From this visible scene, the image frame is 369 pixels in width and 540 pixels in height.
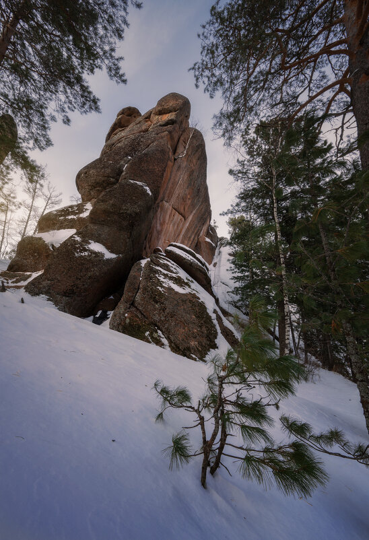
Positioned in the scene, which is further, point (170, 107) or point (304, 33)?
point (170, 107)

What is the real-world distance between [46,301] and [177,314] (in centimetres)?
425

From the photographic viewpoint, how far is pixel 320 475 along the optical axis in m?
1.27

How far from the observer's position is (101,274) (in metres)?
6.97

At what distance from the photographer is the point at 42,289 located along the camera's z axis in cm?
625

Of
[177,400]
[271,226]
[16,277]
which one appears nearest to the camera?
[177,400]

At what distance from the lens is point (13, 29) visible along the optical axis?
16.6ft

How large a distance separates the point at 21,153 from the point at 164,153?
787 cm

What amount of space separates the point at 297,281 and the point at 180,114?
52.4 ft

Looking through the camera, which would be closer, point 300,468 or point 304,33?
point 300,468

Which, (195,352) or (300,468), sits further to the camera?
(195,352)

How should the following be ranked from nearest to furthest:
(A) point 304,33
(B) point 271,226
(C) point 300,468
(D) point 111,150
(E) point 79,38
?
1. (C) point 300,468
2. (B) point 271,226
3. (A) point 304,33
4. (E) point 79,38
5. (D) point 111,150

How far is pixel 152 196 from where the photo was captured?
948cm

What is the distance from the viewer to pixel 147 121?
14.1m

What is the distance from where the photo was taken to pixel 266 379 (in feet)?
4.61

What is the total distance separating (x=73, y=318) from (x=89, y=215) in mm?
5033

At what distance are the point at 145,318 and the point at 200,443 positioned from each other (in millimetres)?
4014

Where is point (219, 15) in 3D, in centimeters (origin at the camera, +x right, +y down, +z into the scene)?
(82, -587, 433)

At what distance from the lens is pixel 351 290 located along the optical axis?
8.60 feet

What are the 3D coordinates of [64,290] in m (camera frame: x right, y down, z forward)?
(-4.10, 0.70, 6.43)

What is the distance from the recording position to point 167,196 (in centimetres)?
1241

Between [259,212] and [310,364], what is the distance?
8063mm

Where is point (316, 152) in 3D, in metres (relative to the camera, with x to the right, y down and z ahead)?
(2.32, -2.07, 3.30)
